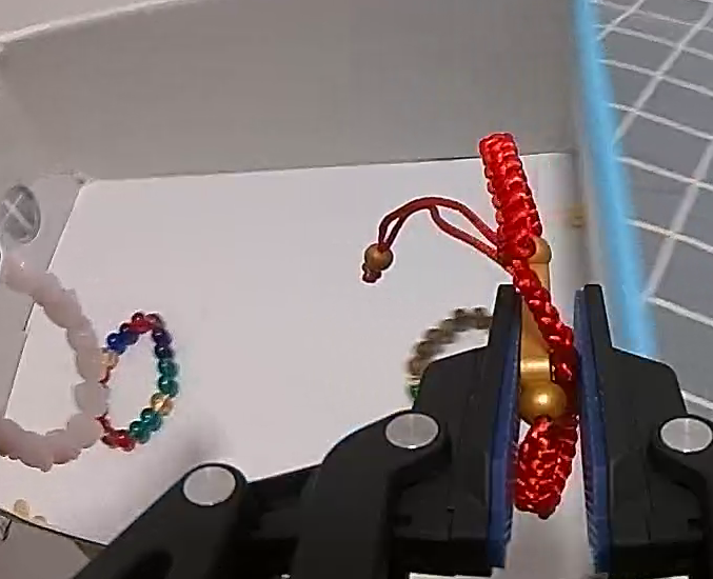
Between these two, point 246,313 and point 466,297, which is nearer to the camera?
point 466,297

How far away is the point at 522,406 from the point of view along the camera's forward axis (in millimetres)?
103

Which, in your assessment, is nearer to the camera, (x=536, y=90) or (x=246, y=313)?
(x=536, y=90)

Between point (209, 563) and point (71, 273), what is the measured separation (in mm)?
346

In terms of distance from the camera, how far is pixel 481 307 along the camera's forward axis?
0.279 meters

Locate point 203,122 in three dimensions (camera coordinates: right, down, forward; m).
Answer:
(-0.087, -0.086, 0.345)

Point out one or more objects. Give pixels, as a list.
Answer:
- multicoloured bead bracelet (144,384)
- red braided cord bracelet (523,232)

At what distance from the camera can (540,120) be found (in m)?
0.303

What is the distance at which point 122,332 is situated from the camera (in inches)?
12.85

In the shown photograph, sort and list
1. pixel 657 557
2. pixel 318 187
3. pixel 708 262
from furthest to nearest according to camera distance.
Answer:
pixel 318 187, pixel 708 262, pixel 657 557

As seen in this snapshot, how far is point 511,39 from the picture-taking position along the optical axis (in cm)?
26.4

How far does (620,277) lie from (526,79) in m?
0.159

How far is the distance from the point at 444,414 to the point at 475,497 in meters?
0.016

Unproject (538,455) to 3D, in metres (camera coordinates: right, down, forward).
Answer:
(0.029, 0.029, 0.106)

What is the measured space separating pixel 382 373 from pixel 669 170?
0.176 m

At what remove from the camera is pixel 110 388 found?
1.049 feet

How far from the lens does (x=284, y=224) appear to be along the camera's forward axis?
34.6 cm

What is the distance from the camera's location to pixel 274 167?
367 millimetres
